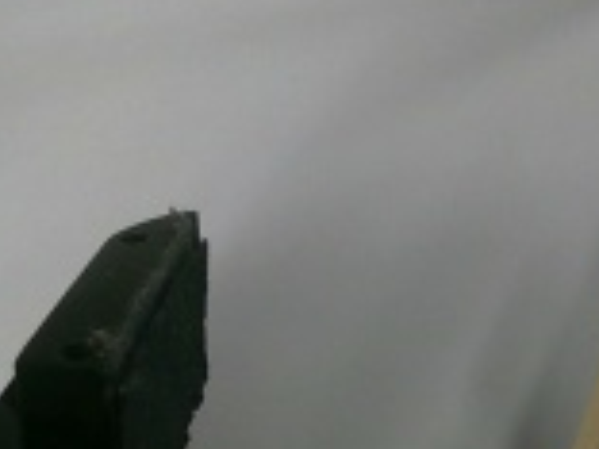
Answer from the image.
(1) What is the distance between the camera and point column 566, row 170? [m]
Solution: I'd estimate 0.178 m.
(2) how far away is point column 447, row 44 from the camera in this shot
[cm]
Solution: Point column 447, row 44 sits about 20.5 cm away.
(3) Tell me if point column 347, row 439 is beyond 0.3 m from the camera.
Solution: No
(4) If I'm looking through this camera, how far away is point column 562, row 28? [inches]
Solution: The camera is 8.0 in from point column 562, row 28.
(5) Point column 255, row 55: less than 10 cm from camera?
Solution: No
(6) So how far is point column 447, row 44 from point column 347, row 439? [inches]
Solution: 4.1 in or so.
